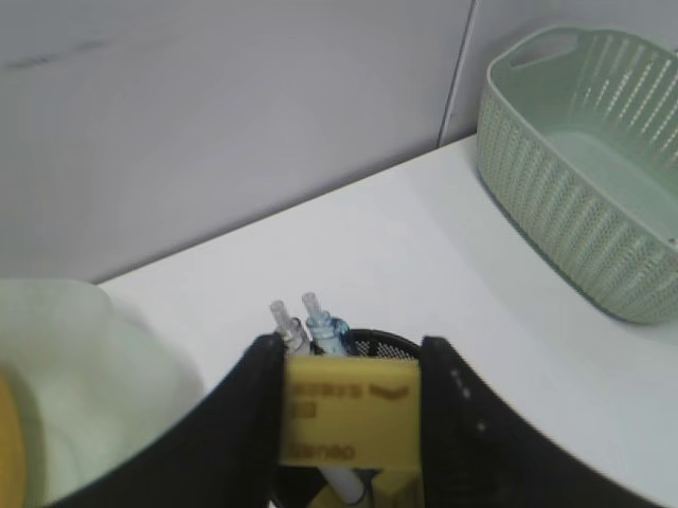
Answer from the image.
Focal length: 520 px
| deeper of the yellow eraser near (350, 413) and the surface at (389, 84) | The surface at (389, 84) |
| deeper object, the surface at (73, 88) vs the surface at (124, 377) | The surface at (124, 377) |
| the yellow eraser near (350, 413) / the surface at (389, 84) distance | 28.6 cm |
